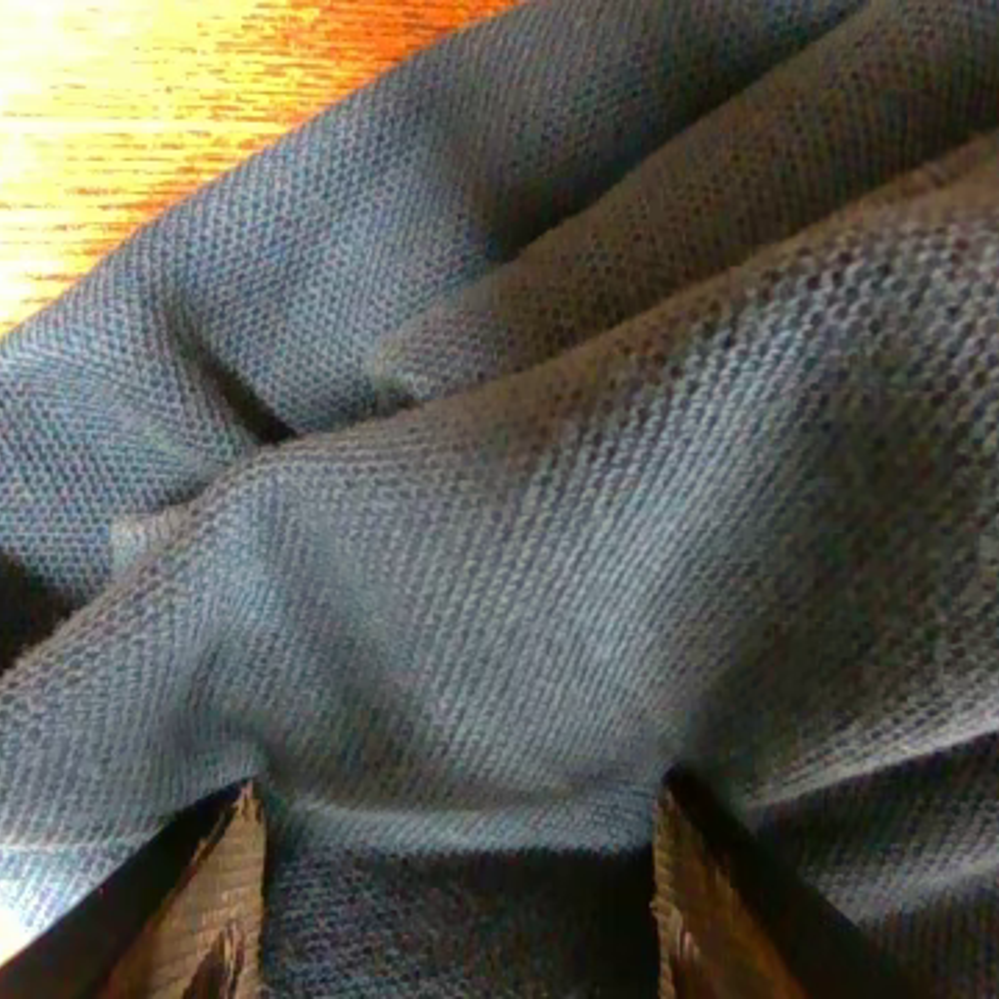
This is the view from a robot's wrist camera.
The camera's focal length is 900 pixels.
> What left-right shift would put the TCP in line with the blue cloth near 689,475?
Right: 1.9 cm.
> Estimate how far from the lens the blue cloth near 689,475 is.
~7.4 cm.
